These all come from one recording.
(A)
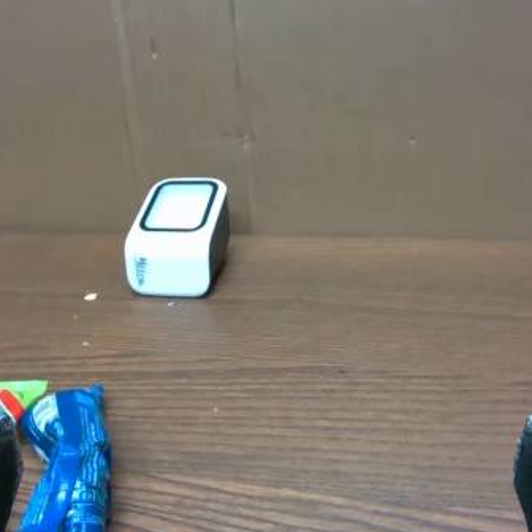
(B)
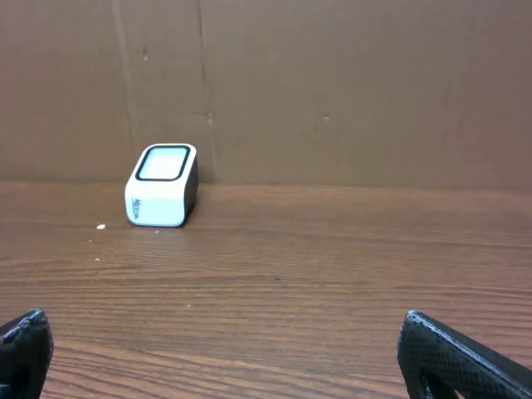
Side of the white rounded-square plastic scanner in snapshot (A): left.
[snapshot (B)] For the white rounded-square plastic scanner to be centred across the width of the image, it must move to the right.
